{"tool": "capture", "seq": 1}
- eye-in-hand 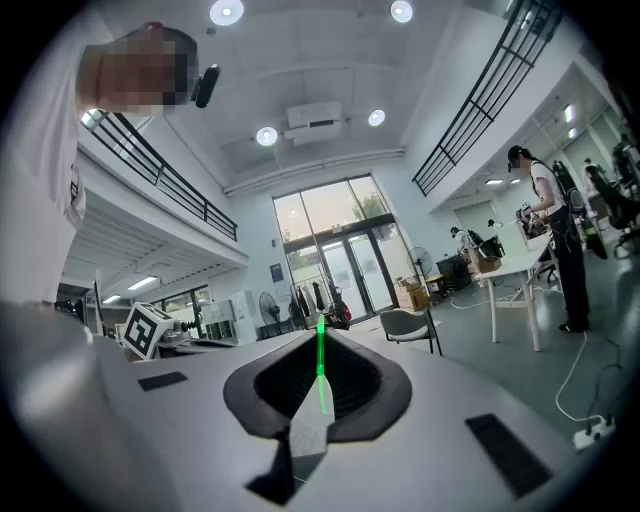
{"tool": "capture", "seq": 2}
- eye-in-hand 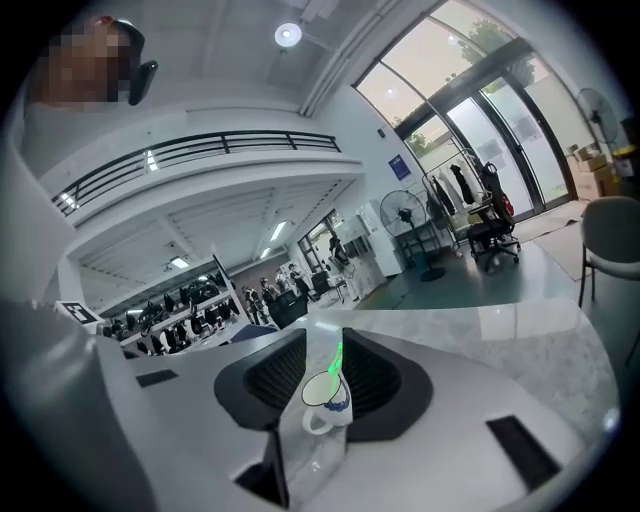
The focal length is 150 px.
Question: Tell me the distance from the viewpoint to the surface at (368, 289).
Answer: I'd estimate 3.54 m.

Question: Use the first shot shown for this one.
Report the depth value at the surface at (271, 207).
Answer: Close to 4.42 m.

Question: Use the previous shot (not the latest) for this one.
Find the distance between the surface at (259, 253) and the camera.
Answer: 3.98 m or so.

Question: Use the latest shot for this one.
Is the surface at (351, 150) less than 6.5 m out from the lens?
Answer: Yep.

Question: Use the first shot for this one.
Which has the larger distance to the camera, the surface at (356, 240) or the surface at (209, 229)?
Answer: The surface at (356, 240).

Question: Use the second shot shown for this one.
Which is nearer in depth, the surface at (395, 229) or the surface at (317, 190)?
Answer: It's the surface at (395, 229).

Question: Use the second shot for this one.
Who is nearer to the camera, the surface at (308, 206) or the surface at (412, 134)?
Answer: That would be the surface at (412, 134).

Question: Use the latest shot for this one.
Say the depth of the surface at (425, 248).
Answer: About 2.71 m.

